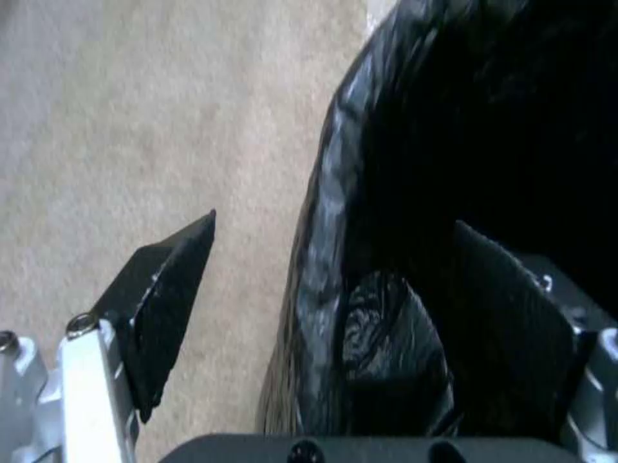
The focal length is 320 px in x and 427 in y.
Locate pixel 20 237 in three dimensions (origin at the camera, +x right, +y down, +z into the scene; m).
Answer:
(-0.303, 0.005, 0.324)

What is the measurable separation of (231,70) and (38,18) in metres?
0.241

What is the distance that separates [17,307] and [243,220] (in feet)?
0.759

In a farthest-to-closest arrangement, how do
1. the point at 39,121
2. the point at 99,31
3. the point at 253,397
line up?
the point at 99,31 > the point at 39,121 > the point at 253,397

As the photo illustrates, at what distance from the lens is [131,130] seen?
0.369 meters

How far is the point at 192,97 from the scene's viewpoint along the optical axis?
1.289ft

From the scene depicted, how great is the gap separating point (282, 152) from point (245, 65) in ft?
0.365

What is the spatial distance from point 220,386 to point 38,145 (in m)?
0.289

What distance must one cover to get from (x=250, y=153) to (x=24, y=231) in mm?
246

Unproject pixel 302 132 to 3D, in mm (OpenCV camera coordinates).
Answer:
(-9, -95, 403)

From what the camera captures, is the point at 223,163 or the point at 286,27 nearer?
the point at 223,163

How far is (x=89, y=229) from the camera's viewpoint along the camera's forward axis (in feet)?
1.097

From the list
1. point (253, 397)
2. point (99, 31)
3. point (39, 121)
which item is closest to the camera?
point (253, 397)

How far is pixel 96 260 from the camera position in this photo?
0.327 m

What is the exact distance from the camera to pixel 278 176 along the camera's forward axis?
1.253ft

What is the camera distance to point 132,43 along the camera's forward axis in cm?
40.1

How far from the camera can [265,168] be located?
0.382 metres

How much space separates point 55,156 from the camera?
1.142 ft

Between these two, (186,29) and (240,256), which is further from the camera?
(186,29)

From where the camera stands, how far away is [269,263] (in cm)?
35.3

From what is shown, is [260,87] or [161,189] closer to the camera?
[161,189]

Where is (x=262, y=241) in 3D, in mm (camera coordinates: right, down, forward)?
(-54, 9, 358)

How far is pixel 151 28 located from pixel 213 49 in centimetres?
8.3
